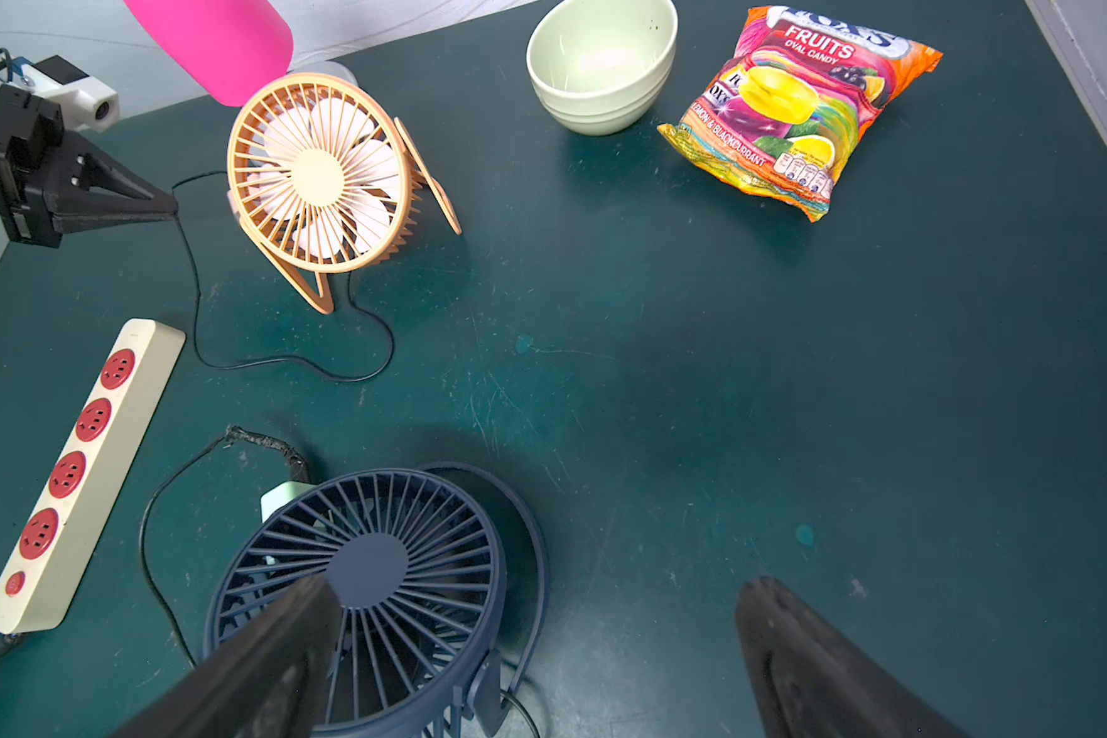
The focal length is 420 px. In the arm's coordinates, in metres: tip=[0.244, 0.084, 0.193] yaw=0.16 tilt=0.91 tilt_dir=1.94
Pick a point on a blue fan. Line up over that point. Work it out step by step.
Blue fan: at (369, 570)
Spot straight below the gripper: (606, 579)
Offset right in the picture ~ -0.104 m
Offset up in the picture ~ 0.004 m
Picture right, in the arm's axes = (cos(yaw), sin(yaw)) = (cos(0.16), sin(0.16)) = (0.987, 0.159)
Picture up, in the arm's axes = (-sin(yaw), cos(yaw)) = (-0.159, 0.987)
Move = offset right * picture right + offset up * picture up = -0.104 * (0.987, 0.159) + 0.004 * (-0.159, 0.987) = (-0.103, -0.013) m
Target = tip + move = (0.244, 0.084) + (-0.103, -0.013) = (0.141, 0.071) m
Length of the move = sqrt((-0.103)**2 + (-0.013)**2) = 0.104 m
Lined up to begin with (within 0.02 m)? 0.104 >= 0.02, so no
